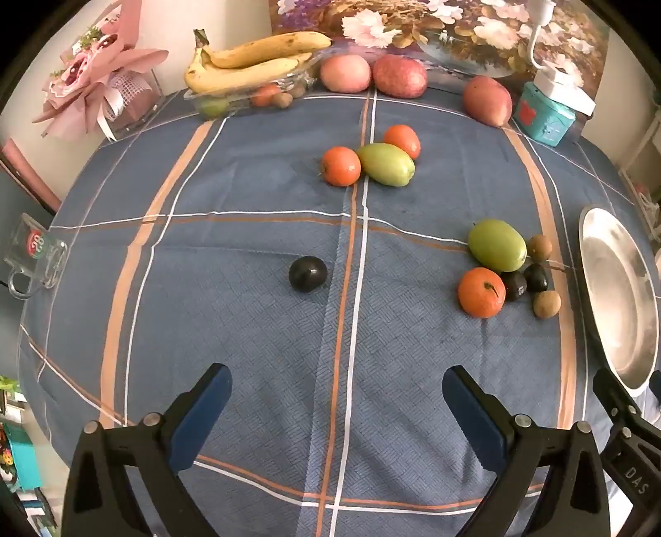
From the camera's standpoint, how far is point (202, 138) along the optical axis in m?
0.267

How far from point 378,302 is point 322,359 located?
5.6 centimetres

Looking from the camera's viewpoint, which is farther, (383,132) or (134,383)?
(383,132)

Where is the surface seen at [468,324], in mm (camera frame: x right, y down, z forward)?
(100, 26, 170)

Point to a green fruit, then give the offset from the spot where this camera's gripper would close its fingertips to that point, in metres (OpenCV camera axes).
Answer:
(497,245), offset (0.122, -0.068, 0.029)

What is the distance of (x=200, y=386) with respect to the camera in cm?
7.9

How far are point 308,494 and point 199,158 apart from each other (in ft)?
1.172

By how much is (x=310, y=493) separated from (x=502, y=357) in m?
0.173

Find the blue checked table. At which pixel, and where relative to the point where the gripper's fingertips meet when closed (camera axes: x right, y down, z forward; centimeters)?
(248,331), offset (-6.2, -0.4, 4.6)

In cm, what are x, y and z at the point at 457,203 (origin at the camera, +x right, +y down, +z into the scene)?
(11.4, -7.9, 20.7)

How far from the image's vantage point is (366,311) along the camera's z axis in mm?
178

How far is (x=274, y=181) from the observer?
0.733 feet

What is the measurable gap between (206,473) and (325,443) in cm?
9.9

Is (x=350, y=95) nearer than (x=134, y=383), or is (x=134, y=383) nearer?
(x=134, y=383)

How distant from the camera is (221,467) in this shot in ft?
0.459

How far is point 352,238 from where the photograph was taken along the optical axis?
198 mm

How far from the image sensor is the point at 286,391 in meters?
0.161

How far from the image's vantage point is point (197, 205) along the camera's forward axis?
22.1cm

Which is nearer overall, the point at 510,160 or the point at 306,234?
the point at 306,234
